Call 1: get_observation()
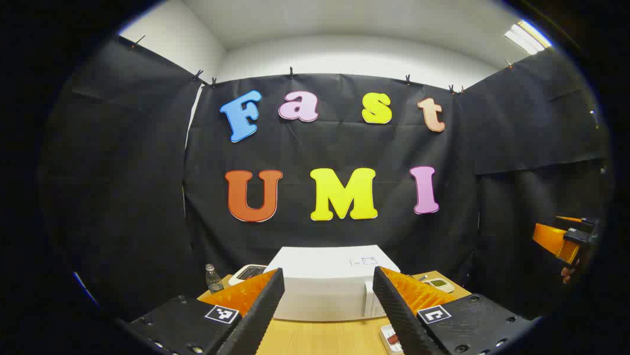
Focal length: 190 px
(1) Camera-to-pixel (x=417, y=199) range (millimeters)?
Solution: about 878 millimeters
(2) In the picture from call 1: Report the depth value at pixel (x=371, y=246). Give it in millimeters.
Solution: about 680 millimeters
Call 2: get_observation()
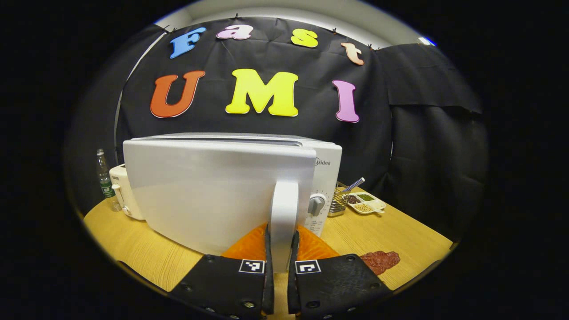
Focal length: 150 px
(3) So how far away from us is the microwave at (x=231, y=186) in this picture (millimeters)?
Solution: about 115 millimeters
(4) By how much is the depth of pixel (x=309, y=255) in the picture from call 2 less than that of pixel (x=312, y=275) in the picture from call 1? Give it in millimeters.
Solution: 376 millimeters
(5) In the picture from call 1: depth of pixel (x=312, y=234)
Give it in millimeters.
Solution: about 887 millimeters
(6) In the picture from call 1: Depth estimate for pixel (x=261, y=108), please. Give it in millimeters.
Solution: about 1012 millimeters
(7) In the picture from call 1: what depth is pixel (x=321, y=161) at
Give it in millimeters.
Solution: about 958 millimeters
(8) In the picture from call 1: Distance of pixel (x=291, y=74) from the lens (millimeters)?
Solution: about 1042 millimeters
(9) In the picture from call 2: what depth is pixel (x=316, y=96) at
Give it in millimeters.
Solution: about 637 millimeters
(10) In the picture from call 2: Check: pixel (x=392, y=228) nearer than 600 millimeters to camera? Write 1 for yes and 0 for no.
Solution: 1
